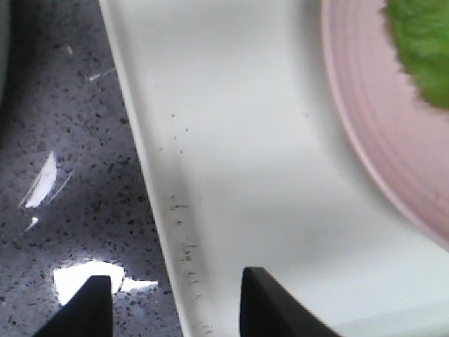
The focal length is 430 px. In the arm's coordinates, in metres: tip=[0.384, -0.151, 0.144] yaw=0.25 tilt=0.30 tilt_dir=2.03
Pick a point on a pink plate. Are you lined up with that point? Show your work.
Pink plate: pixel (407, 141)
Where the gripper would land: (181, 248)
Error right in the picture ≈ 0.089 m
Error up in the picture ≈ 0.045 m
Picture right, in the arm's axes = (cos(yaw), sin(yaw)) = (cos(0.25), sin(0.25)) = (0.969, 0.247)
Picture up, in the arm's axes = (-sin(yaw), cos(yaw)) = (-0.247, 0.969)
Move = error right × picture right + error up × picture up = 0.089 × (0.969, 0.247) + 0.045 × (-0.247, 0.969) = (0.075, 0.066) m
Target = tip + move = (0.384, -0.151) + (0.075, 0.066) = (0.459, -0.085) m
Distance to move = √(0.075² + 0.066²) = 0.100 m
Lined up (within 0.02 m)? 0.100 ≥ 0.02, so no
